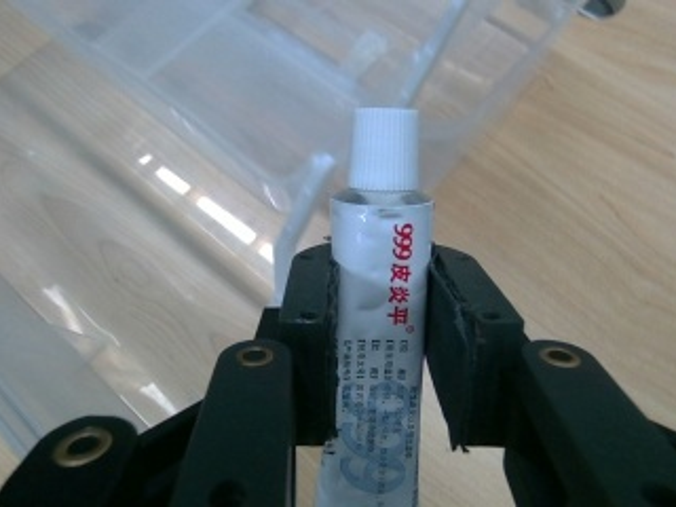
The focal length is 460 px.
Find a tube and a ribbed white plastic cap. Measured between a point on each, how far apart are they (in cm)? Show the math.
Tube: pixel (381, 317), depth ≈ 9.2 cm
Ribbed white plastic cap: pixel (385, 142), depth ≈ 9.4 cm
Difference across the image ≈ 3.6 cm
Depth difference = 9.4 - 9.2 = 0.2 cm
Distance = √(difference across the image² + depth difference²) = √(3.6² + 0.2²) = 3.6 cm
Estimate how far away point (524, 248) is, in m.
0.29
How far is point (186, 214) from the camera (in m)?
0.30
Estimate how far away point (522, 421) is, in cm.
7.1
